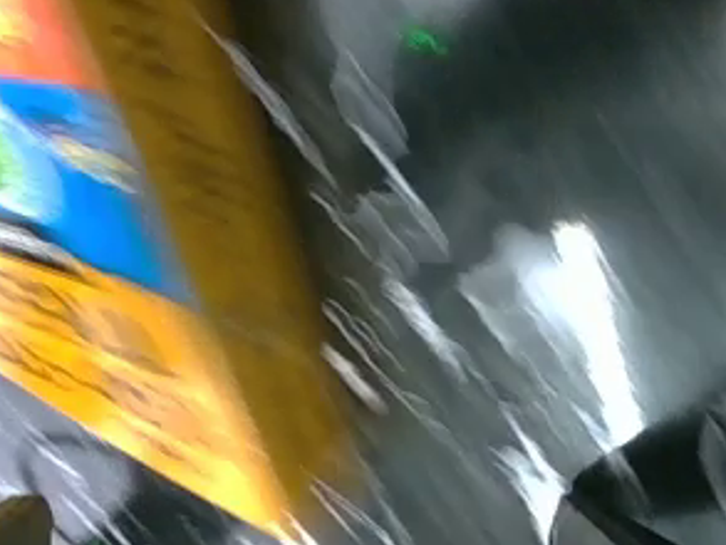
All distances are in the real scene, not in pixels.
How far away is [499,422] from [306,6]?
0.07 metres

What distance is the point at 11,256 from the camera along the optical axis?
160 mm

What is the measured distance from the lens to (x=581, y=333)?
121 mm

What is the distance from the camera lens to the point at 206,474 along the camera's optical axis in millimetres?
181

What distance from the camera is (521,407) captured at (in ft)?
0.46

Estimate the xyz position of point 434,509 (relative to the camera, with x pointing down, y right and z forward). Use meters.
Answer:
(0.046, 0.014, 0.184)

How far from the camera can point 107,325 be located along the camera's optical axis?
0.16m

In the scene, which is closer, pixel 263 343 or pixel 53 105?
pixel 53 105

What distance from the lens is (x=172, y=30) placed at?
0.381ft

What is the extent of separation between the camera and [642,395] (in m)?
0.12

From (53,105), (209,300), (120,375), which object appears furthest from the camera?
(120,375)

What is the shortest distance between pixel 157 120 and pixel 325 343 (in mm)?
57

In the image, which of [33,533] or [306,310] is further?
[306,310]

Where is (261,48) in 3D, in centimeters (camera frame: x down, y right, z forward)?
(-2.7, -1.2, 12.1)

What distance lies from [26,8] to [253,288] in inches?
2.09

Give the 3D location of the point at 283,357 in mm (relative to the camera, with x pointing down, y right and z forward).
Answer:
(14, -13, 159)

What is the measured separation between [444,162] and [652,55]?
0.03 metres

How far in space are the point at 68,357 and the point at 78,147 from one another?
0.227 ft

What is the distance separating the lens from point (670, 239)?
0.334 ft

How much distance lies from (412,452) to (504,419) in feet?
0.10

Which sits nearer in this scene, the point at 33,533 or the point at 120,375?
the point at 33,533

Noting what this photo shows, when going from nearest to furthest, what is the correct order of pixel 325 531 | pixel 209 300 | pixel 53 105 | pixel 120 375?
pixel 53 105 → pixel 209 300 → pixel 120 375 → pixel 325 531

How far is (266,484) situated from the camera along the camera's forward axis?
0.574ft
